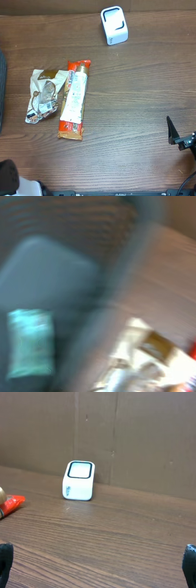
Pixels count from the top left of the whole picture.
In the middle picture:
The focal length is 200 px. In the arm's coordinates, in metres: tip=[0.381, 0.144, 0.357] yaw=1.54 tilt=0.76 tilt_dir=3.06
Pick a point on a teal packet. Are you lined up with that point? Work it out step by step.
Teal packet: at (28, 343)
Spot straight below the gripper: (87, 350)
Error right in the image ≈ -0.124 m
Error up in the image ≈ 0.011 m
Image right, in the arm's axes = (cos(yaw), sin(yaw)) = (cos(1.54), sin(1.54)) = (0.031, 1.000)
Image up, in the arm's axes = (-sin(yaw), cos(yaw)) = (-1.000, 0.031)
Move = error right · image right + error up · image up = -0.124 · (0.031, 1.000) + 0.011 · (-1.000, 0.031) = (-0.015, -0.124) m
Target = tip + move = (0.381, 0.144) + (-0.015, -0.124) = (0.366, 0.020) m
Distance to move = √((-0.015)² + (-0.124)²) = 0.125 m
Lined up (within 0.02 m)? 0.125 ≥ 0.02, so no
